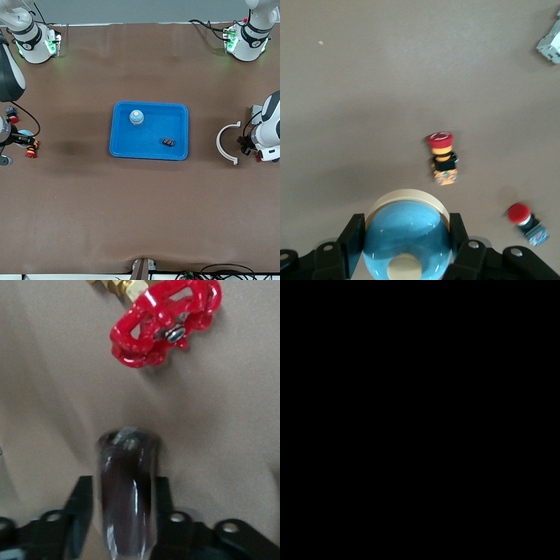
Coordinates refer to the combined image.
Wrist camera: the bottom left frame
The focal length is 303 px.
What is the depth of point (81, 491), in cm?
14.3
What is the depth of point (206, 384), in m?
0.155
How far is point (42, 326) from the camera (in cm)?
16.9
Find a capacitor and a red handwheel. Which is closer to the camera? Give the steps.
Capacitor: at (127, 496), depth ≈ 14.7 cm
Red handwheel: at (166, 316), depth ≈ 10.8 cm
Depths: 10.8 < 14.7
Closer to the camera: red handwheel
